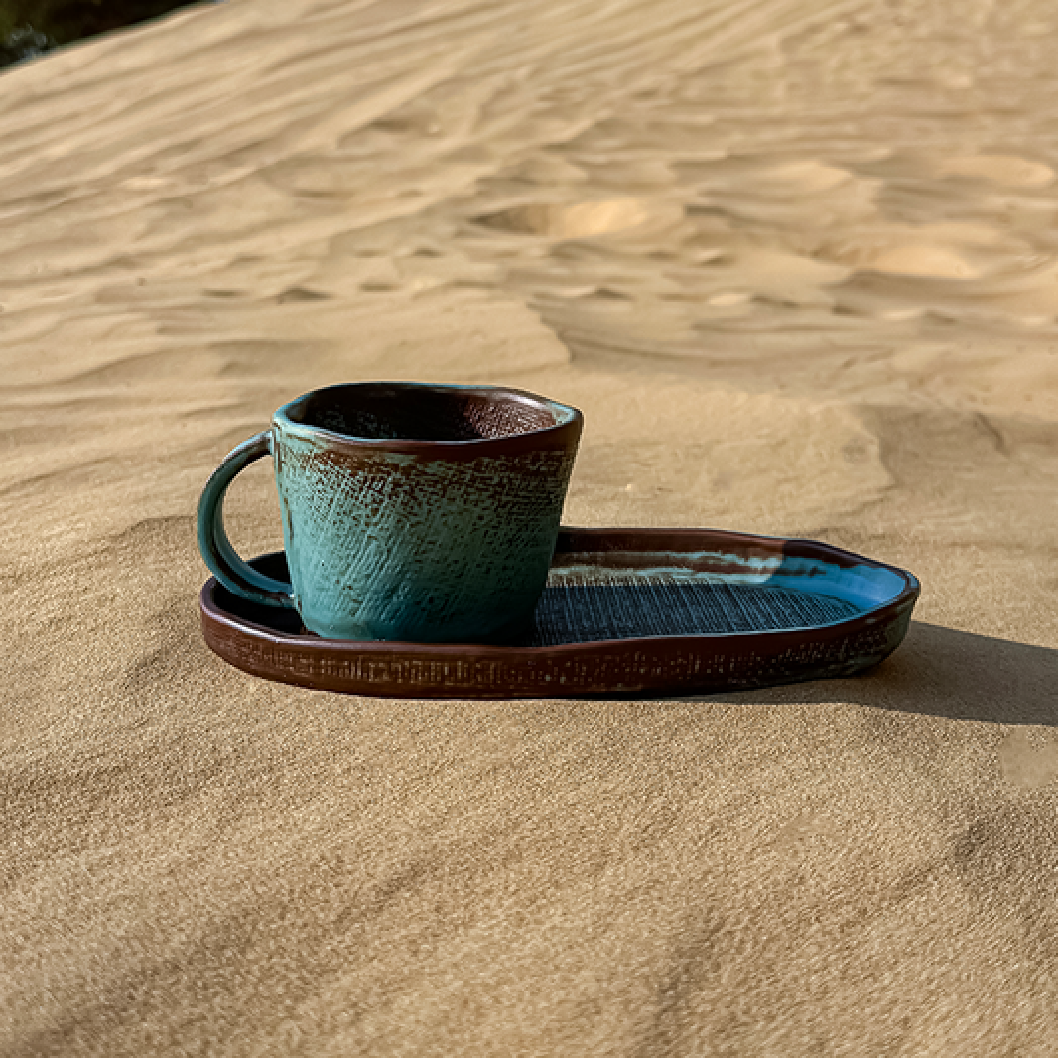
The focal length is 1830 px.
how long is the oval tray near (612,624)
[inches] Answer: 8.1 inches.
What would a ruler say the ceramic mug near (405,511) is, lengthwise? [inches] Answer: 4.1 inches.
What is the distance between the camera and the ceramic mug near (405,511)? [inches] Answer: 20.1 inches.
